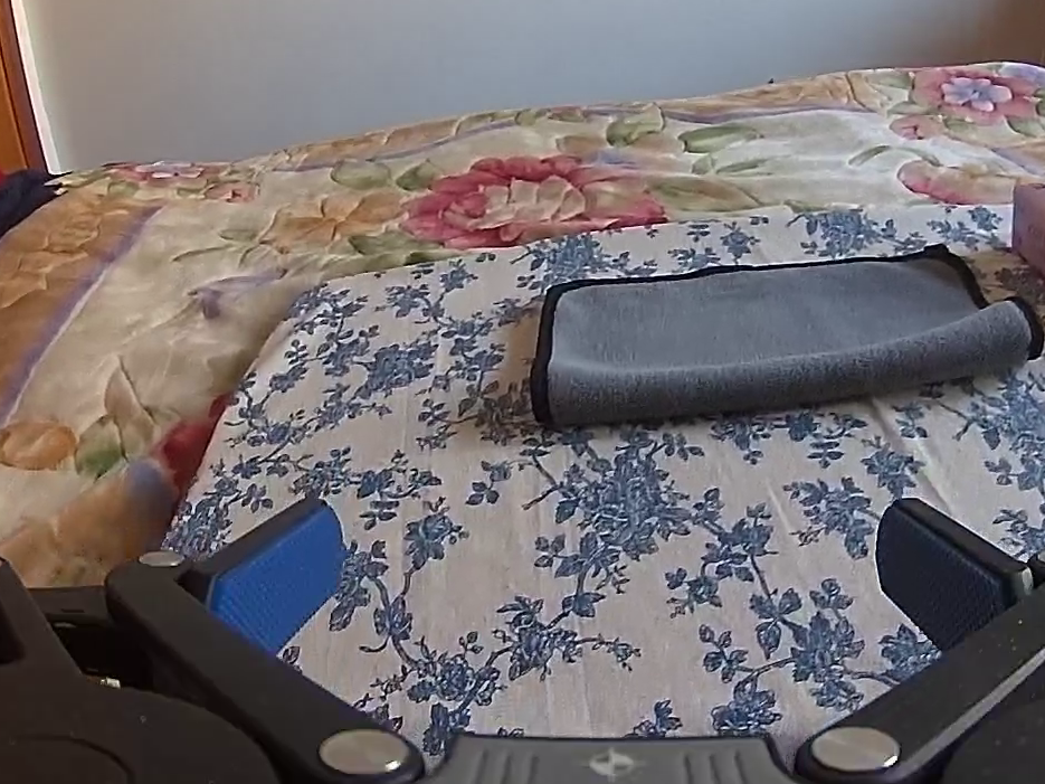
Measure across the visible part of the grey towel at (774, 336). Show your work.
Physical size ~ 29.0 cm
Edges: (534, 360), (1035, 312)
Apparent size = sqrt((1035 - 534)**2 + (360 - 312)**2) = 503 px
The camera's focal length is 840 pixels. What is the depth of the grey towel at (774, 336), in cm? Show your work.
Distance = focal length * physical size / apparent size = 840 * 29.0 / 503 = 48.4 cm
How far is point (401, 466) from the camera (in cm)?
41.8
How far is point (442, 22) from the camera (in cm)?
167.7
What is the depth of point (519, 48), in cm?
172.0
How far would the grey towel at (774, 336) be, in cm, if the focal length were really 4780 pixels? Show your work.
Distance = focal length * physical size / apparent size = 4780 * 29.0 / 503 = 275.6 cm
